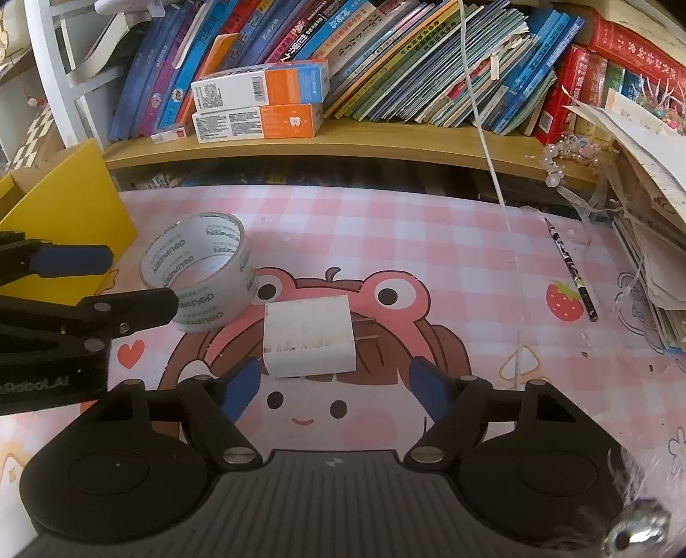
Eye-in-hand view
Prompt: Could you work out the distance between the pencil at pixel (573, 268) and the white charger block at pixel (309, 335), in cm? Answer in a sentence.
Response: It's about 23.2cm.

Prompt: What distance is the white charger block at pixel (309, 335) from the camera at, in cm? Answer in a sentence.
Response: Its depth is about 17.3cm.

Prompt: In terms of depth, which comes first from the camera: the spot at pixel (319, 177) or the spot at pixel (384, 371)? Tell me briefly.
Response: The spot at pixel (384, 371).

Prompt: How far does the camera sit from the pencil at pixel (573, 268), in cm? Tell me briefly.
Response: 22.2cm.

